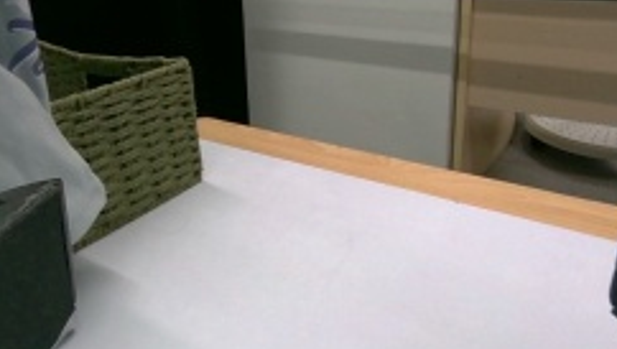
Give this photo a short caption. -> Woven basket on a white tabletop
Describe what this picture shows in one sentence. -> A green woven basket sits on a white surface with a wooden edge, with pale fabric or plastic and a dark object beside it on the left.
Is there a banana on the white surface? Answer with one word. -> No
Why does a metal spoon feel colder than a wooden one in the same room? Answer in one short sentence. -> Metal conducts heat away from your hand faster than wood does.
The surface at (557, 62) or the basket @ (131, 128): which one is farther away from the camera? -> The surface at (557, 62).
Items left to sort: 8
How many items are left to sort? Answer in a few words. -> 8 items
